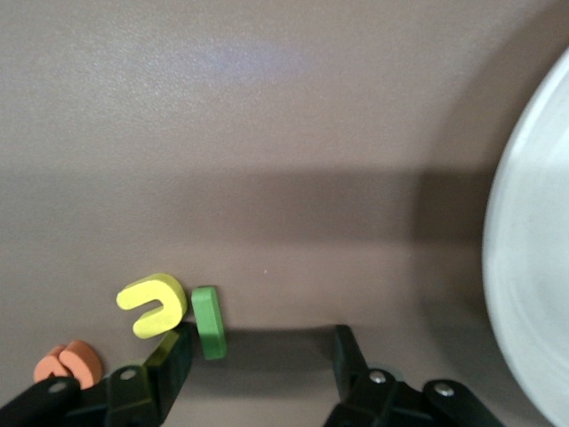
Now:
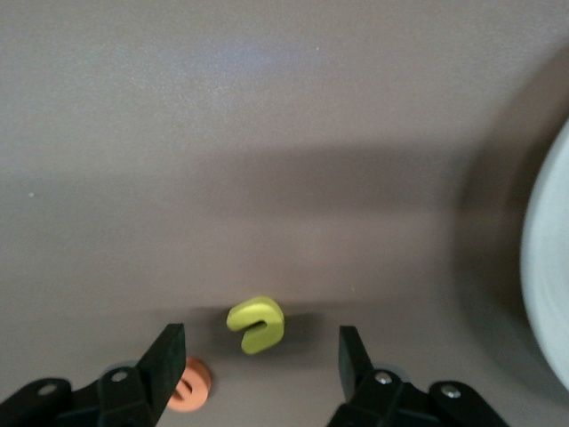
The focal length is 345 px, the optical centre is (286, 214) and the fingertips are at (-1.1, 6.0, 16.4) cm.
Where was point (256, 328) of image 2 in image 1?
[153, 310]
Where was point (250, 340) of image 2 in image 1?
[143, 323]
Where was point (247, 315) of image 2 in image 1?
[140, 293]
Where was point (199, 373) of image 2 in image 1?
[82, 357]
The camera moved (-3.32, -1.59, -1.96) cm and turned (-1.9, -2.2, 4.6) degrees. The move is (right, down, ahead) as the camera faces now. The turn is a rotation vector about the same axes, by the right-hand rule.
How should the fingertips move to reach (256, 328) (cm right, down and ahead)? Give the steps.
Match in image 1: (153, 310)
Lens distortion: small
With the camera's turn undone = (153, 310) rotated by (1.9, 2.2, -4.6) degrees = (177, 306)
Disparity in x = 177 - 256 = -79 px
Pixels from centre = 177 - 286 = -109 px
Depth = (focal length · move right - pixels from centre · move ahead) / disparity = (345 · (-3.32) - (-109) · (-1.96)) / (-79) = (-1145.4 - 213.64) / (-79) = -1359.04 / (-79) = 17.2 cm
Right of the camera = (x - centre x) · depth / focal length = (256 - 286) · 17.2 / 345 = -1.5 cm
Down from the camera = (y - centre y) · depth / focal length = (328 - 214) · 17.2 / 345 = 5.7 cm
From the fingertips = (right, down, depth) - fingertips = (-1.5, 5.7, 17.2) - (-1.1, 6.0, 16.4) = (-0.4, -0.3, 0.8) cm
If I closed now, would that point be between the fingertips? maybe
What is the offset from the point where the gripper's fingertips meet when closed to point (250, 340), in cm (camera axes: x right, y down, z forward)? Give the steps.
Match in image 1: (143, 323)
Lens distortion: small
With the camera's turn undone = (143, 323) rotated by (1.9, 2.2, -4.6) degrees = (168, 319)
Disparity in x = 168 - 250 = -82 px
Pixels from centre = 168 - 286 = -118 px
Depth = (focal length · move right - pixels from centre · move ahead) / disparity = (345 · (-3.32) - (-118) · (-1.96)) / (-82) = (-1145.4 - 231.28) / (-82) = -1376.68 / (-82) = 16.8 cm
Right of the camera = (x - centre x) · depth / focal length = (250 - 286) · 16.8 / 345 = -1.8 cm
Down from the camera = (y - centre y) · depth / focal length = (340 - 214) · 16.8 / 345 = 6.1 cm
From the fingertips = (right, down, depth) - fingertips = (-1.8, 6.1, 16.8) - (-1.1, 6.0, 16.4) = (-0.7, 0.1, 0.4) cm
If I closed now, would that point be between the fingertips? yes
